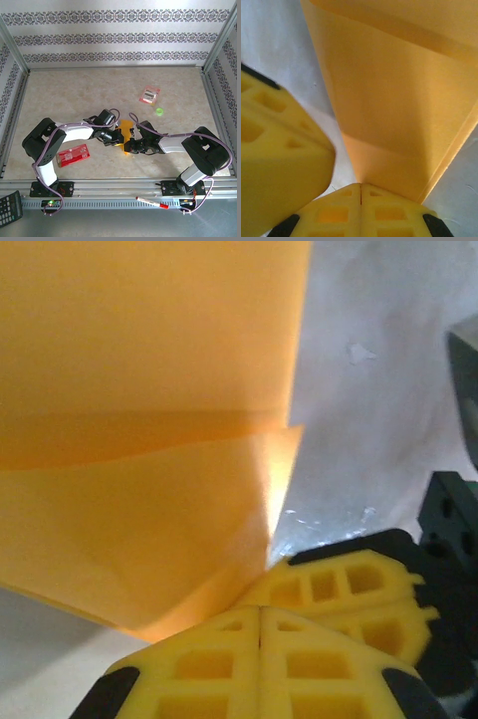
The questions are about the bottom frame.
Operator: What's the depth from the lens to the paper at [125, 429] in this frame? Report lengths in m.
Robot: 0.08m
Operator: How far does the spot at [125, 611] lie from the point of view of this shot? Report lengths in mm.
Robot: 95mm
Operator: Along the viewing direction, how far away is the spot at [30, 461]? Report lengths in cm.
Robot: 7cm
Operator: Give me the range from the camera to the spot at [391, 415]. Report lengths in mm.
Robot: 152mm
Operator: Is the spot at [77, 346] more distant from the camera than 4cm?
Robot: Yes
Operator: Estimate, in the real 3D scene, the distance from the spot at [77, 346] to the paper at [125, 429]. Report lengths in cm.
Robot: 2cm
